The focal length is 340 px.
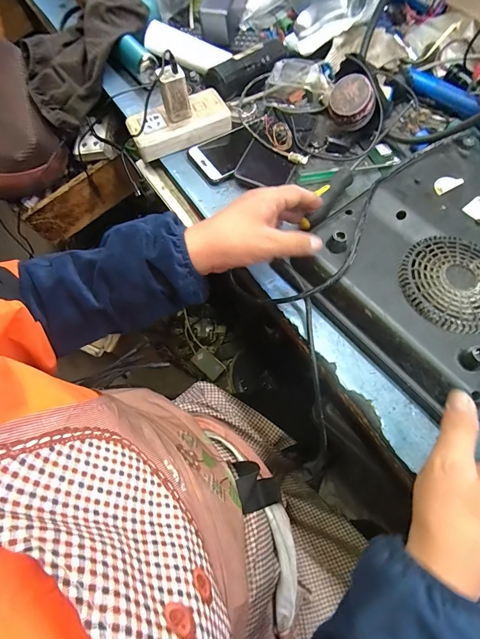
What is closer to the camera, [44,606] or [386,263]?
[44,606]

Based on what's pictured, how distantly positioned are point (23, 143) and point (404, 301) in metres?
0.669

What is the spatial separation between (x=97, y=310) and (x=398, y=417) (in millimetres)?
329

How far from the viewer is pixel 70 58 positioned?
62.1 cm

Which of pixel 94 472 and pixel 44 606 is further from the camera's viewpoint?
pixel 94 472

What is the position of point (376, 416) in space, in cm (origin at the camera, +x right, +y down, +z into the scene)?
(14.2, 10.1, 35.5)

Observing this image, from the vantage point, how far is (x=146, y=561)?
17.0 cm

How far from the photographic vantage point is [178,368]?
3.881 feet

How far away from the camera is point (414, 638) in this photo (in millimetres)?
222

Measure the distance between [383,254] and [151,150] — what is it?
367 mm

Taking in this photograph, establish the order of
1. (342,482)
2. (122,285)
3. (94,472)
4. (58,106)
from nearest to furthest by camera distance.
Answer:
(94,472) → (122,285) → (58,106) → (342,482)

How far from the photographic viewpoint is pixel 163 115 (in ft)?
1.676

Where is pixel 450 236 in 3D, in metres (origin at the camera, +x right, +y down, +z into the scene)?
(0.242, -0.095, 0.392)

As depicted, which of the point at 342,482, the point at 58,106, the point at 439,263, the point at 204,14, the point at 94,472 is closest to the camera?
the point at 94,472

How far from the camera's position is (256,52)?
0.565 meters

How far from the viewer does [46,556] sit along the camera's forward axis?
5.28 inches

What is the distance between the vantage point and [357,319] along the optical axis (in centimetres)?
37.9

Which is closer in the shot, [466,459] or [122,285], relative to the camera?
[466,459]

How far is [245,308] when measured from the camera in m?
1.417

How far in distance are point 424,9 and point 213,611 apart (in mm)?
987

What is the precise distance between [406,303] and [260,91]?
1.395 ft

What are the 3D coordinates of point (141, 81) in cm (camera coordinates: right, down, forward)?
(-17.1, -41.5, 59.2)

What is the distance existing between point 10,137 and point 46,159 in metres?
0.067
